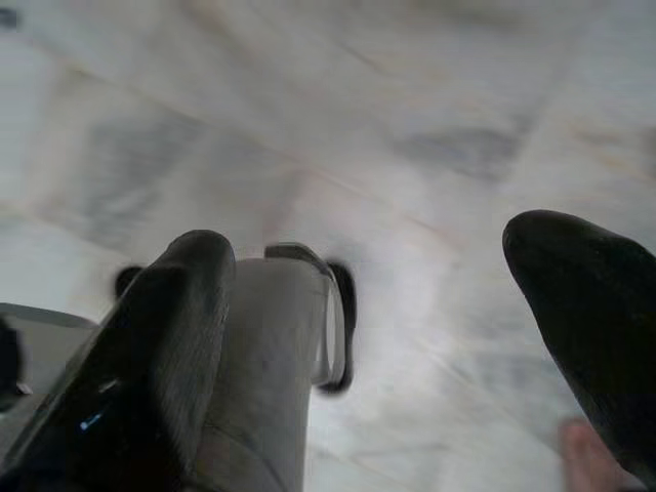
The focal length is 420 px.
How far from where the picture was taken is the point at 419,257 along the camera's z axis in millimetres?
596

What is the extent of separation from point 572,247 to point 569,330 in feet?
0.052

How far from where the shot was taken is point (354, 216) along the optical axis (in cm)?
60.2

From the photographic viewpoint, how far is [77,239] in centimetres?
64.2

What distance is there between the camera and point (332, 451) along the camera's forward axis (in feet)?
1.985

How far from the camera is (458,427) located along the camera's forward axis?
23.27 inches

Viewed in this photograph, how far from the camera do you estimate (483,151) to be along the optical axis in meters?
0.593

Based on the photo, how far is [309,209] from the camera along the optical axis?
607 millimetres

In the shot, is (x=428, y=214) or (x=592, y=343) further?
(x=428, y=214)

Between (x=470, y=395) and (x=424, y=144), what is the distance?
1.208ft

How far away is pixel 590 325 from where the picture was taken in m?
0.071

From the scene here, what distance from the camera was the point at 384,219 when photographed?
0.599 m

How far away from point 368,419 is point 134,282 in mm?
594

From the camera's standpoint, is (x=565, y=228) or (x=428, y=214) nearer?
(x=565, y=228)

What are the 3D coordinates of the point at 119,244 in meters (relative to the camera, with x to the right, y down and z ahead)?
(-0.324, 0.004, 0.636)

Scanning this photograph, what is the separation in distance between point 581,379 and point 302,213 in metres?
0.543

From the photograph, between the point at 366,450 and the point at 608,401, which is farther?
the point at 366,450

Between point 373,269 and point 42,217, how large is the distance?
0.530 meters

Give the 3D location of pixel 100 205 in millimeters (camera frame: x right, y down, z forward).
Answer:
(-357, -57, 643)

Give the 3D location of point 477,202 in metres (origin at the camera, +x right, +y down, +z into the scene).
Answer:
(0.214, -0.057, 0.591)

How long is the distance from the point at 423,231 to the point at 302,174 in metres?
0.195
